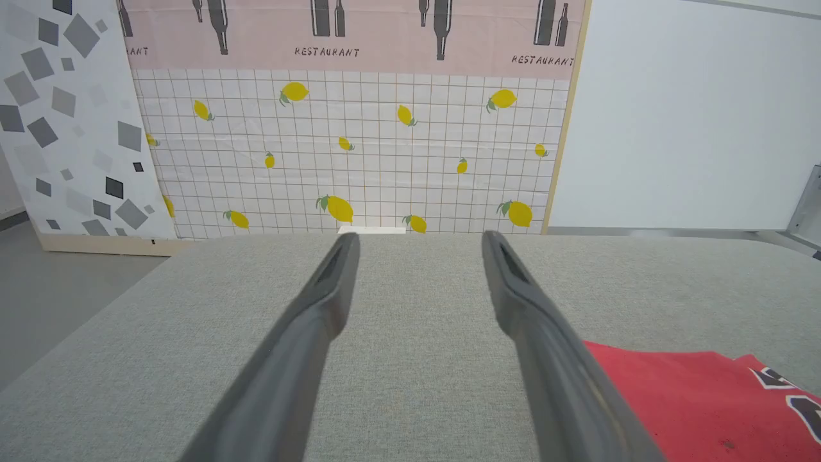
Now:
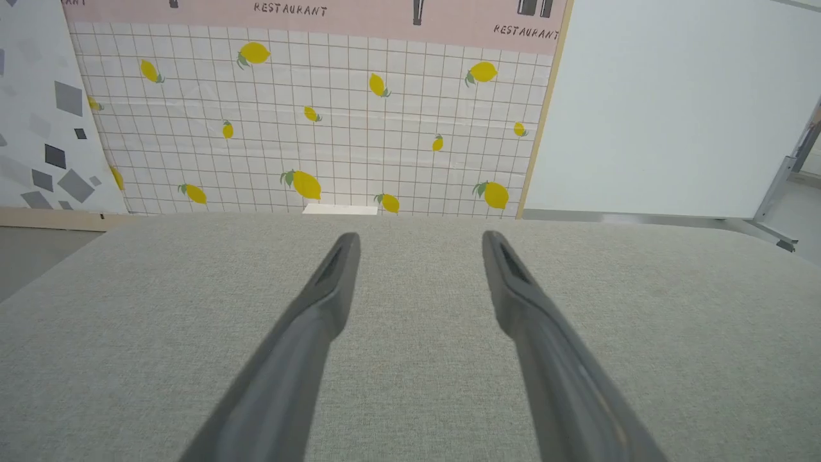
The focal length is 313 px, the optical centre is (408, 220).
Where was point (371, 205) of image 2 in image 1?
[399, 226]
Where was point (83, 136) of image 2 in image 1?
[141, 169]
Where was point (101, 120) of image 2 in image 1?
[156, 155]
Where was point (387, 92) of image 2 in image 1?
[414, 121]
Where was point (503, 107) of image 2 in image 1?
[523, 130]
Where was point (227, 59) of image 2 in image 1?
[270, 98]
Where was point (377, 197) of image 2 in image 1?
[405, 219]
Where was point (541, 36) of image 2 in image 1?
[557, 63]
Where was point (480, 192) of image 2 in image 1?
[504, 211]
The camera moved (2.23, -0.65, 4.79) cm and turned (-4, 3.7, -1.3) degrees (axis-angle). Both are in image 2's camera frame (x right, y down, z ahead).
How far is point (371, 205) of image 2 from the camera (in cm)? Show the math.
In image 1: (399, 226)
Lens distortion: small
Without the rotation = (399, 226) rotated by (4, -3.7, 1.3) degrees = (379, 204)
Shift in x = 379 - 371 = 8 px, too small to triangulate
Estimated depth ≈ 100.4 cm
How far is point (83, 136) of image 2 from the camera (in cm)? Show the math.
In image 1: (141, 169)
Lens distortion: too large to triangulate
Estimated depth ≈ 85.9 cm
